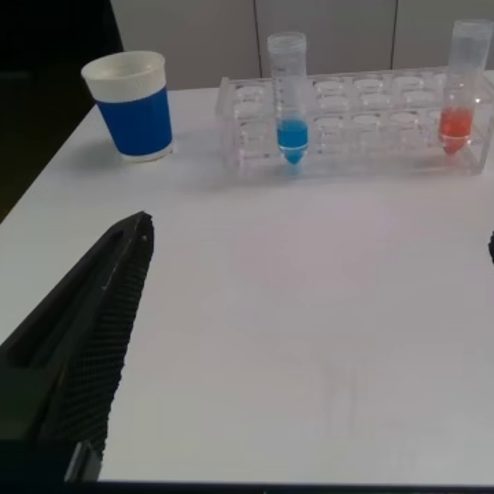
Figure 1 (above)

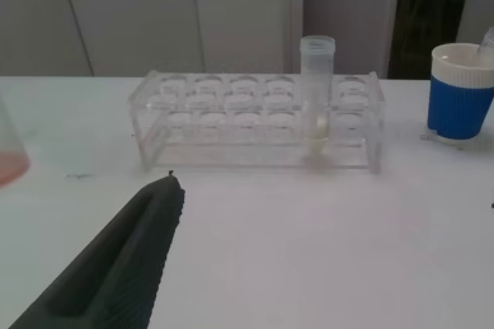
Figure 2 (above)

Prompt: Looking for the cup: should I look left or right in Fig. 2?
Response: right

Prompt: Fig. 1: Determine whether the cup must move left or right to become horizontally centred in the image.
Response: right

